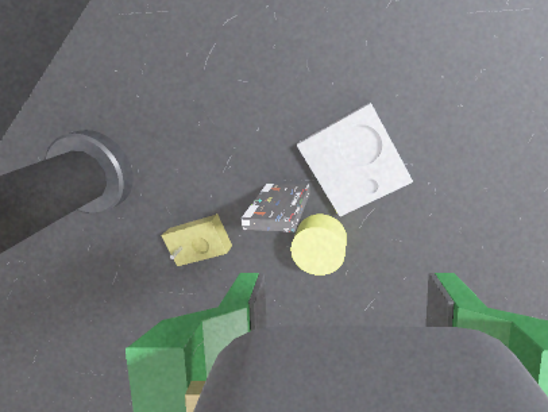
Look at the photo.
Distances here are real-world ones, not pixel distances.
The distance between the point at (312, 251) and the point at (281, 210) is 0.07 metres.
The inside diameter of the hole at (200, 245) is 0.02 metres.
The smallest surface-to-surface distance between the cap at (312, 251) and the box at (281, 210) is 0.02 metres.
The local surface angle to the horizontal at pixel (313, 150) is 0°.
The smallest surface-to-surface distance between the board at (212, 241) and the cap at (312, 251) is 0.08 metres.
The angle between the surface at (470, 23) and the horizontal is 0°.
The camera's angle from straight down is 27°.
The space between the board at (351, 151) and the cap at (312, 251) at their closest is 0.01 metres.
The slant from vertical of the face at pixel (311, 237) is 89°.
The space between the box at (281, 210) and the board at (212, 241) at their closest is 0.06 metres.
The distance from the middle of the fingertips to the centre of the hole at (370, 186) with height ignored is 0.03 metres.
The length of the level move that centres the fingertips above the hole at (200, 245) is 0.19 metres.
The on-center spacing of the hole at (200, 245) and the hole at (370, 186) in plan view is 0.19 metres.
